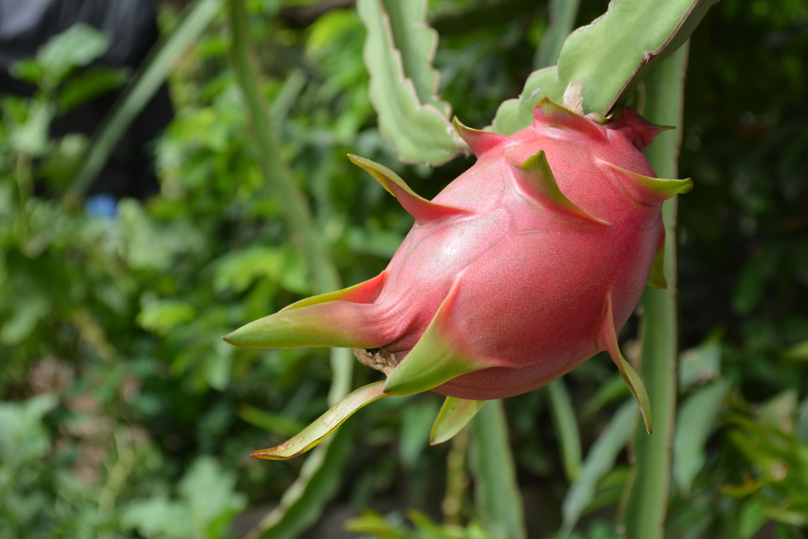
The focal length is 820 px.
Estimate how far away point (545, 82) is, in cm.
32.8
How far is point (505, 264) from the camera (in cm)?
25.5
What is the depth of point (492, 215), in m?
0.27
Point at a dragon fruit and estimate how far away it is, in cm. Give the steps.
Position in the image: (498, 270)
Edges: (256, 454), (689, 179)
Apparent size = √((689 - 256)² + (454 - 179)²) = 513 px
Actual size ≈ 16.5 cm
Depth = focal length × actual size / apparent size = 820 × 16.5 / 513 = 26.4 cm
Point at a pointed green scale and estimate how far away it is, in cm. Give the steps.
Position in the image: (314, 322)
Edges: (225, 341), (377, 296)
Apparent size = √((377 - 225)² + (341 - 296)²) = 159 px
Actual size ≈ 5.0 cm
Depth = focal length × actual size / apparent size = 820 × 5.0 / 159 = 25.8 cm
